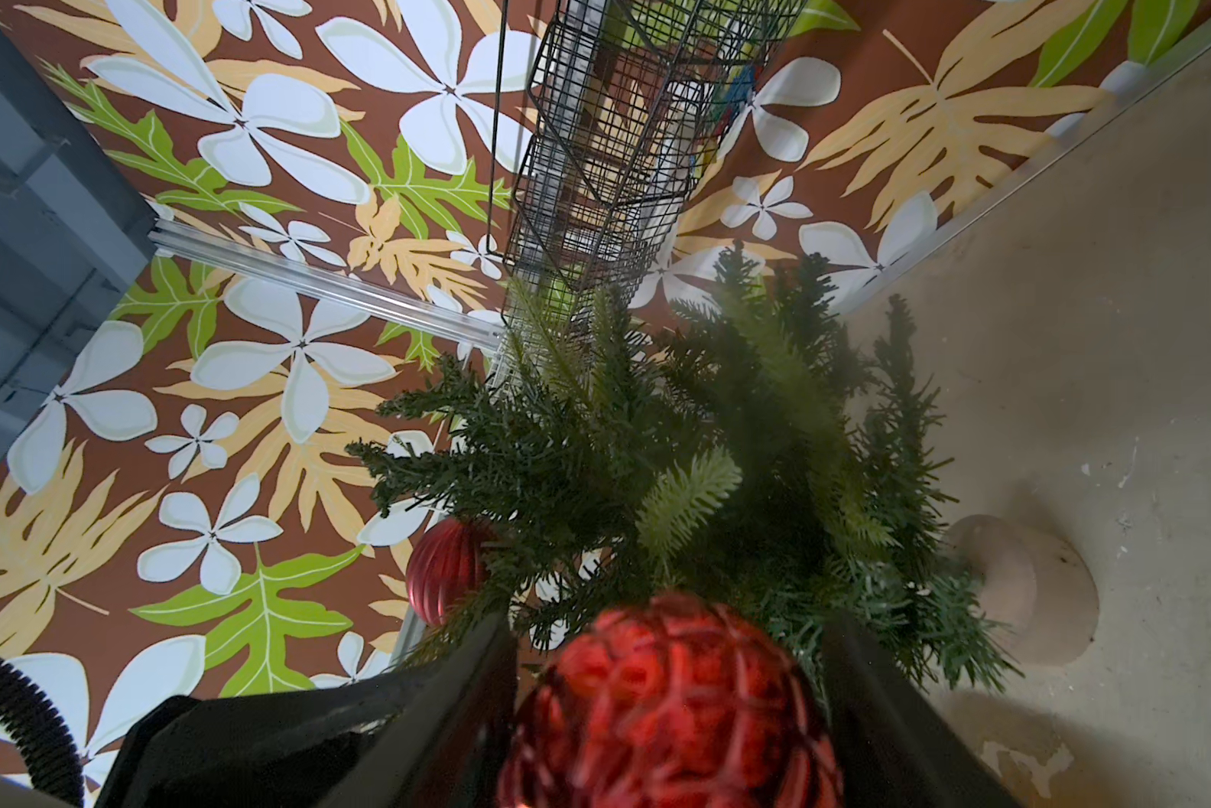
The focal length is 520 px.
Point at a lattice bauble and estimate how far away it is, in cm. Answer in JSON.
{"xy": [670, 709], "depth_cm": 7.1}
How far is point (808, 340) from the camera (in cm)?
24.8
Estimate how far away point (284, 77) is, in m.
0.513
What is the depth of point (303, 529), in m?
0.729
